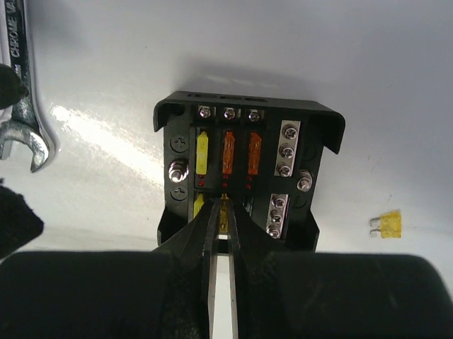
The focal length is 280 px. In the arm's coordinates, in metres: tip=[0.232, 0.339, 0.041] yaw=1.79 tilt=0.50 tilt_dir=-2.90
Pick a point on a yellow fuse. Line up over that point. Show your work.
Yellow fuse: pixel (202, 140)
Spot straight below the gripper: (217, 204)
Gap right in the image: about -0.008 m
Gap up in the image: about 0.034 m
Image right, in the arm's axes = (cos(yaw), sin(yaw)) = (cos(1.79), sin(1.79)) = (-0.217, 0.976)
Image up, in the arm's axes = (-sin(yaw), cos(yaw)) = (-0.976, -0.217)
Move = gap right * image right + gap up * image up = -0.008 * (-0.217, 0.976) + 0.034 * (-0.976, -0.217) = (-0.031, -0.015) m
Goal = tip + move = (0.232, 0.339) + (-0.031, -0.015) = (0.201, 0.324) m
Distance to move = sqrt((-0.031)^2 + (-0.015)^2) = 0.034 m
Already lined up (within 0.02 m)? 0.034 >= 0.02, so no
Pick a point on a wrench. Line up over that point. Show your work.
Wrench: pixel (24, 128)
Spot straight below the gripper: (217, 204)
Gap right in the image: about -0.112 m
Gap up in the image: about 0.036 m
Image right, in the arm's axes = (cos(yaw), sin(yaw)) = (cos(1.79), sin(1.79)) = (-0.217, 0.976)
Image up, in the arm's axes = (-sin(yaw), cos(yaw)) = (-0.976, -0.217)
Move = gap right * image right + gap up * image up = -0.112 * (-0.217, 0.976) + 0.036 * (-0.976, -0.217) = (-0.011, -0.117) m
Goal = tip + move = (0.232, 0.339) + (-0.011, -0.117) = (0.221, 0.222) m
Distance to move = sqrt((-0.011)^2 + (-0.117)^2) = 0.118 m
Already lined up (within 0.02 m)? 0.118 >= 0.02, so no
